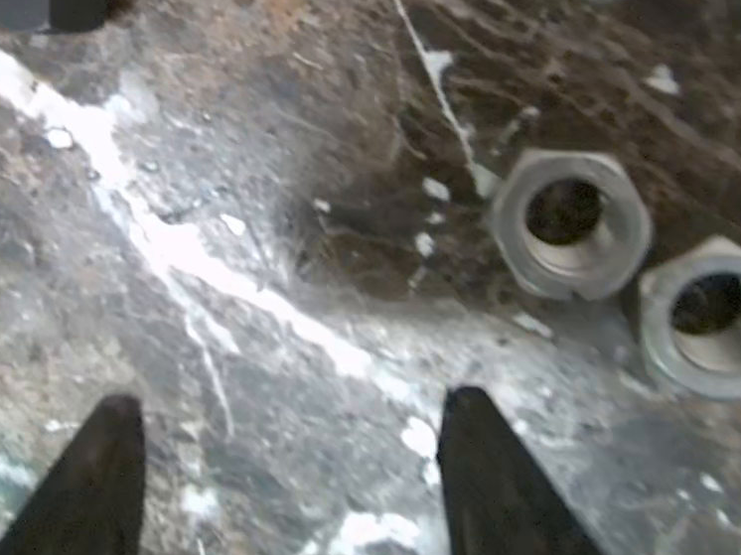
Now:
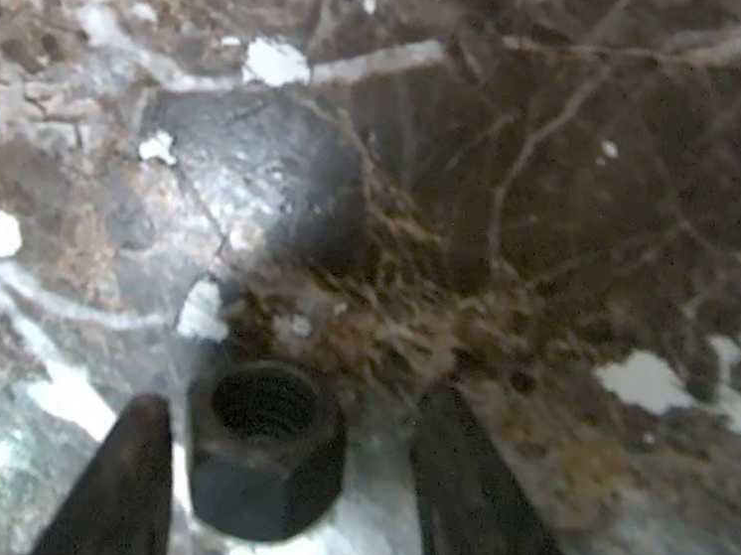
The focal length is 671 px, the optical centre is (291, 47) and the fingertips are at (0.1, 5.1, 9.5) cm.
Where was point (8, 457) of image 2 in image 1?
out of view
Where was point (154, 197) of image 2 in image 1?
out of view
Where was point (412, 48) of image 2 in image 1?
out of view
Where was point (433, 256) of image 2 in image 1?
out of view
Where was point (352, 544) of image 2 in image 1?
[132, 105]
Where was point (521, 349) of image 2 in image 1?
out of view
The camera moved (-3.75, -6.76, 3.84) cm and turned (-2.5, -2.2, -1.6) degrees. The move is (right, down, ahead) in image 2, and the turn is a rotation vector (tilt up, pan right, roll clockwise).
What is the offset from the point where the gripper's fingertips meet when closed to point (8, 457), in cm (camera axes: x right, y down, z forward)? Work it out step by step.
In image 1: out of view, so can't triangulate
Depth by eye: about 12.0 cm
Right of the camera: about -5.1 cm
Down from the camera: about 6.9 cm
From the fingertips = (right, down, depth) - fingertips = (-5.1, 6.9, 12.0) - (0.1, 5.1, 9.5) = (-5.2, 1.8, 2.5) cm
Between the fingers? no
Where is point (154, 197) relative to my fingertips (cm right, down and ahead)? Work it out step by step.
In image 1: out of view, so can't triangulate
Depth by eye: about 10.5 cm
Right of the camera: about -2.1 cm
Down from the camera: about 2.2 cm
From the fingertips = (right, down, depth) - fingertips = (-2.1, 2.2, 10.5) - (0.1, 5.1, 9.5) = (-2.2, -2.9, 1.0) cm
Between the fingers? no
